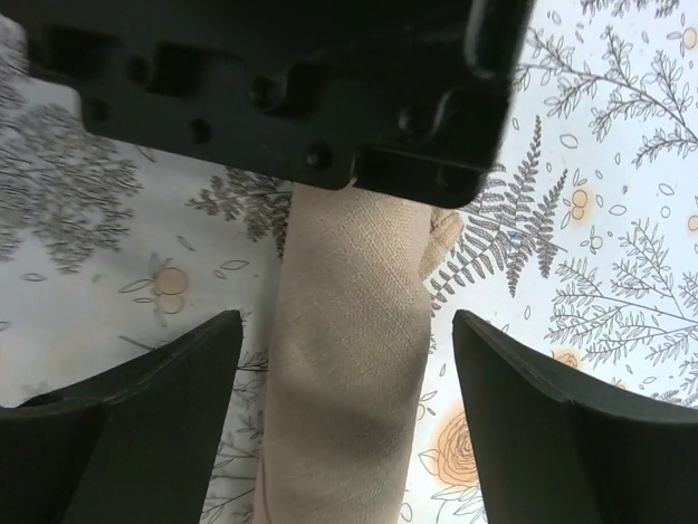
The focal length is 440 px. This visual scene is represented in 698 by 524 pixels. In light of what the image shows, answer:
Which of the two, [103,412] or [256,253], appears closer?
[103,412]

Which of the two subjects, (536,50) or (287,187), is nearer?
(287,187)

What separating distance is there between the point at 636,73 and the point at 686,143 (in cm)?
4.8

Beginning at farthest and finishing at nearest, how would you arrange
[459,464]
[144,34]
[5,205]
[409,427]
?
[459,464] > [409,427] > [5,205] > [144,34]

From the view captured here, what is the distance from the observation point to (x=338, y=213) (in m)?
0.145

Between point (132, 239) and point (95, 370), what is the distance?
1.84 inches

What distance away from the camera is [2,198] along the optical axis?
132 millimetres

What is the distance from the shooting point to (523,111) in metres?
0.183

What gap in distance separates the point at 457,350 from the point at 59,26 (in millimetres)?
129

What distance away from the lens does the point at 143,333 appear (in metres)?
0.151

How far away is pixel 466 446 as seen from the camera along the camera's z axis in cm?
20.3

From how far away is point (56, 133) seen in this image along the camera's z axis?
0.438 ft

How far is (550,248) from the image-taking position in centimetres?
19.9

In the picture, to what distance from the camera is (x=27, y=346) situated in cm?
14.1

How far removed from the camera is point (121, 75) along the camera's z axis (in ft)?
0.221

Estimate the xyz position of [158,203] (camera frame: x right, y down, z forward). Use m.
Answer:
(-0.064, -0.019, 0.146)

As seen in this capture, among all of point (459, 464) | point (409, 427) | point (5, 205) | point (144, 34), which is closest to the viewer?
point (144, 34)

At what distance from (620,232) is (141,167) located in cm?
21.2

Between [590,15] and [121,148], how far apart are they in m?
0.194

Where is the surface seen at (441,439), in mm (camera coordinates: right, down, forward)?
(42, 81, 198)

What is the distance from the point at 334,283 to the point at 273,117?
0.294ft

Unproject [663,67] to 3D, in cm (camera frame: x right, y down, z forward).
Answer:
(14.7, -9.1, 20.3)

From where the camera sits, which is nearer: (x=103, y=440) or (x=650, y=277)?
(x=103, y=440)
